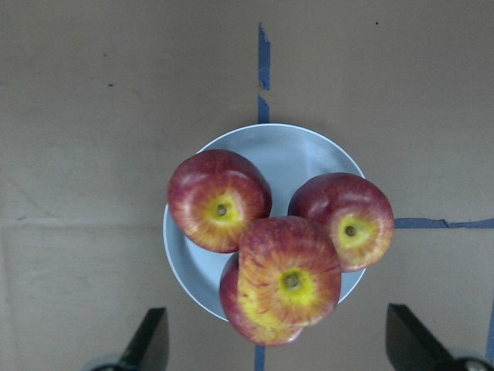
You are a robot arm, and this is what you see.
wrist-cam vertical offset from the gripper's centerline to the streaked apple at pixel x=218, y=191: Up 4.5 centimetres.
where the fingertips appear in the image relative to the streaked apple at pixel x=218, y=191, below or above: Below.
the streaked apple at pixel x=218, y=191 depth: 24.6 centimetres.
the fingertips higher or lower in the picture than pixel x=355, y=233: Lower.
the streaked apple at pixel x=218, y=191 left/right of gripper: Left.
